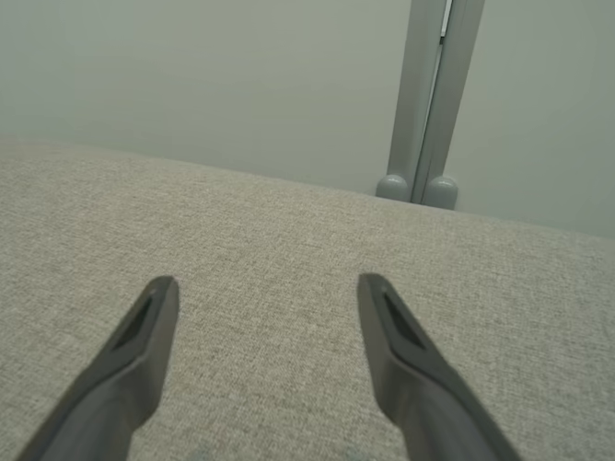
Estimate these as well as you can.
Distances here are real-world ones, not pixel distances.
The direct distance between the spot at [567, 407] and the spot at [302, 388] works out to 84 mm.
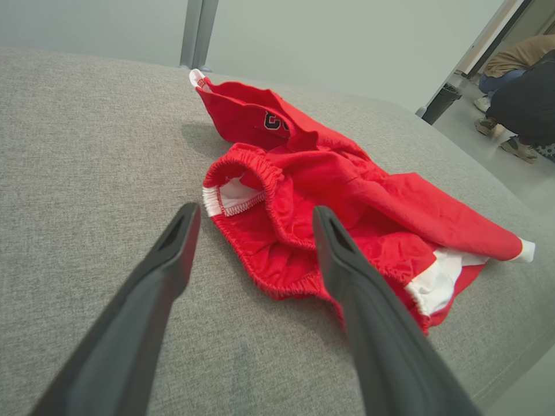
The direct distance between the spot at [420, 248] and the spot at [54, 210] works out to 255 mm.
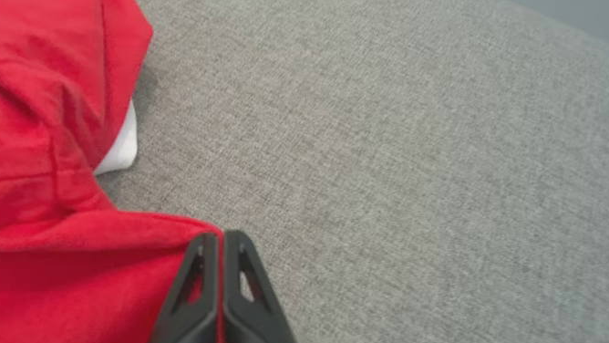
The direct distance between the spot at [87, 244] and the spot at [323, 320] works out to 71 mm.
